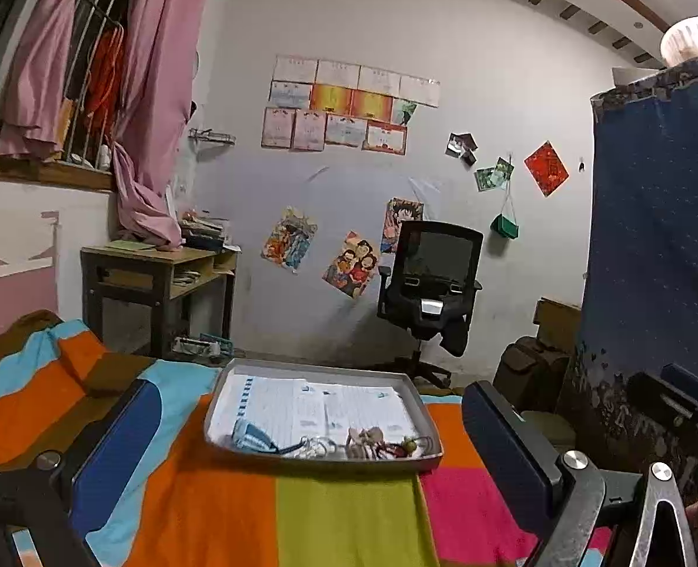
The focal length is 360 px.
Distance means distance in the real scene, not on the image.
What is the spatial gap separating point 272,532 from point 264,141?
2306 millimetres

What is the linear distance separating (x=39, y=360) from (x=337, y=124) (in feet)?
7.114

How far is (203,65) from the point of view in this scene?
1.945 meters

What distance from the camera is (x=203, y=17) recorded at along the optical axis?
172.8 centimetres

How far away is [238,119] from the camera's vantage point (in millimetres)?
2201

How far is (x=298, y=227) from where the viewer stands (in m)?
2.341

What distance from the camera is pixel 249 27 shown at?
210.5 cm

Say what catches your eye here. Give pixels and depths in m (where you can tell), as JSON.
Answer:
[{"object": "colourful striped blanket", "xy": [341, 535], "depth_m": 0.387}, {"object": "black office chair", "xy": [429, 282], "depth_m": 1.891}, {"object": "wooden desk", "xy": [159, 282], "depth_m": 1.138}, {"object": "light blue headband", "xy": [251, 439], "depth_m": 0.478}, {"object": "grey tray", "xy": [426, 408]}, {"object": "blue curtain", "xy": [658, 247]}]

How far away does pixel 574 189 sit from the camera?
97.71 inches

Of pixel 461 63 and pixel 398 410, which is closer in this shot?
pixel 398 410

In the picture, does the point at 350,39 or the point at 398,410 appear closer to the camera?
the point at 398,410

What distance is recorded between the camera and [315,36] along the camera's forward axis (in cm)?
216.6

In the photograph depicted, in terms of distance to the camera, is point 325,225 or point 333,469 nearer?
point 333,469

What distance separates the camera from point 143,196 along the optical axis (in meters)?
1.280

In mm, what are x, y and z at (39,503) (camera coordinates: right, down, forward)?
(-63, 47, 44)

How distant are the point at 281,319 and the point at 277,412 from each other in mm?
1870

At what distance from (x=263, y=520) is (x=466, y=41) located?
3.063m

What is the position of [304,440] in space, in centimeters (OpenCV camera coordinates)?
(-6.3, 23.5, 50.5)
